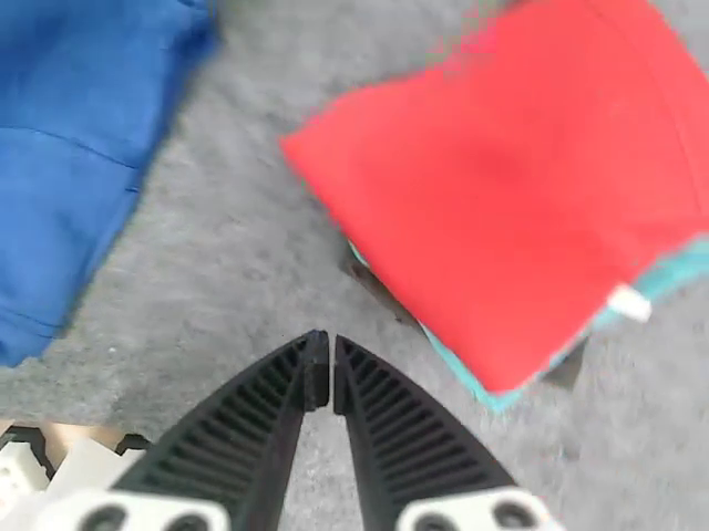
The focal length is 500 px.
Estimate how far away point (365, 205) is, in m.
0.21
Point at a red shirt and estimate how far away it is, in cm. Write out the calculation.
Position in the image: (521, 188)
Endpoints: (451, 54), (642, 320)
Span in the image = √((642 - 451)² + (320 - 54)²) = 327 px
True span ≈ 14.2 cm
Distance = focal length · true span / span in the image = 500 · 14.2 / 327 = 21.7 cm
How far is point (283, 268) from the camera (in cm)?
26.1
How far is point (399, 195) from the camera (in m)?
0.21
